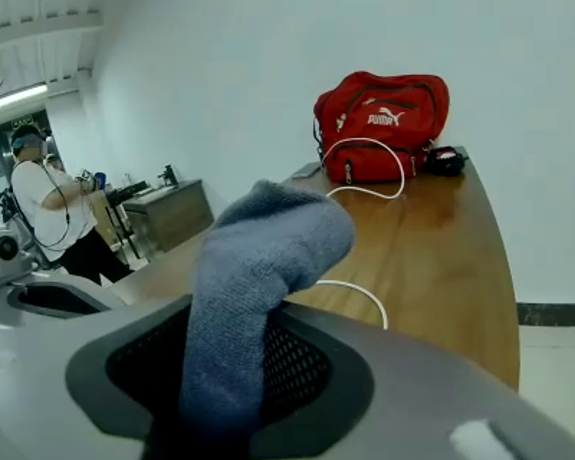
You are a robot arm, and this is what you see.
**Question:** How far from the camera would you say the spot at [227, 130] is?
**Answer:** Around 107.6 centimetres.

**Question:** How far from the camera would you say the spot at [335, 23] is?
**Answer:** Around 56.4 centimetres.

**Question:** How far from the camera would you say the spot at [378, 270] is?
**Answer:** Around 29.1 centimetres.

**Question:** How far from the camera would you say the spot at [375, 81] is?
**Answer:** Around 55.0 centimetres.

